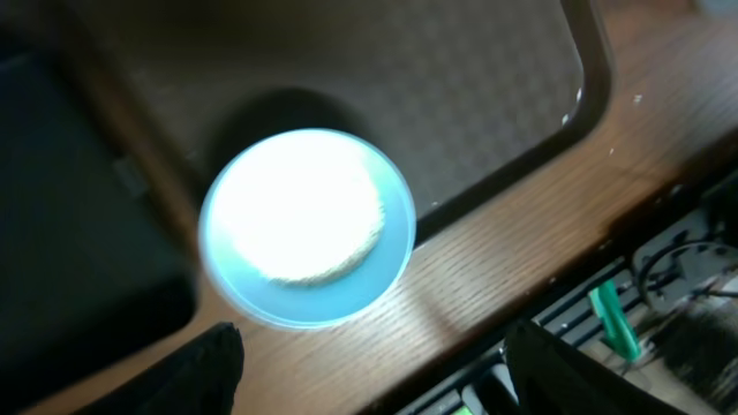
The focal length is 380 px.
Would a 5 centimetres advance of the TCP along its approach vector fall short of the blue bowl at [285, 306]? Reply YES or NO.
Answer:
YES
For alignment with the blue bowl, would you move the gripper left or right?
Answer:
left
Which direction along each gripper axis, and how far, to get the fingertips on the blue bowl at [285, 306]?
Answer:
5.5 centimetres left, then 9.0 centimetres down, then 11.7 centimetres forward
